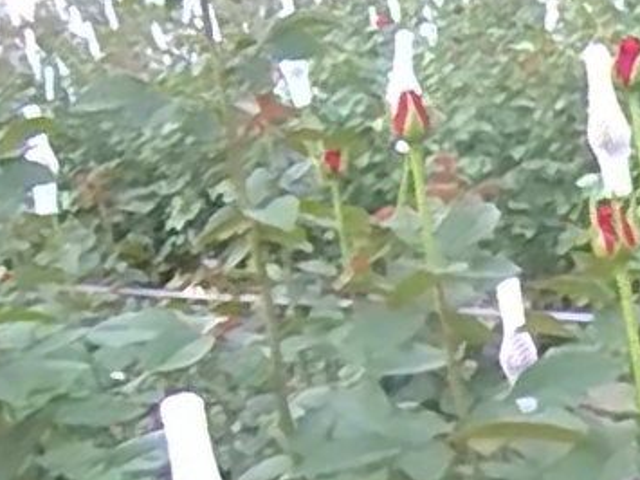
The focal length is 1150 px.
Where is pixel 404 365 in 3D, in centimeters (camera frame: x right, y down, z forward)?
(4.9, 7.3, 66.8)

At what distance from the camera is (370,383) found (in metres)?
0.657

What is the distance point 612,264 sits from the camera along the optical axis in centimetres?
41.0

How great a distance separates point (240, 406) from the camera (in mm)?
680

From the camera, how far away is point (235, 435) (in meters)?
0.690

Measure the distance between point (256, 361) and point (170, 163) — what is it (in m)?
2.294

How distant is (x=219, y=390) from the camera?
668 millimetres

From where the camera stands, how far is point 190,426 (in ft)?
1.216

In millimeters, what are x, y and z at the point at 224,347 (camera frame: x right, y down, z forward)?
(-55, 62, 668)

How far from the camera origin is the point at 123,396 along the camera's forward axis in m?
0.642

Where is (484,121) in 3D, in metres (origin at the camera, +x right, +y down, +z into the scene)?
(0.388, -0.279, 2.683)

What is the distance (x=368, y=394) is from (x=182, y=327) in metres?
0.113

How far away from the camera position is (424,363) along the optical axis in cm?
66.7

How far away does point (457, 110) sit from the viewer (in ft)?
8.697
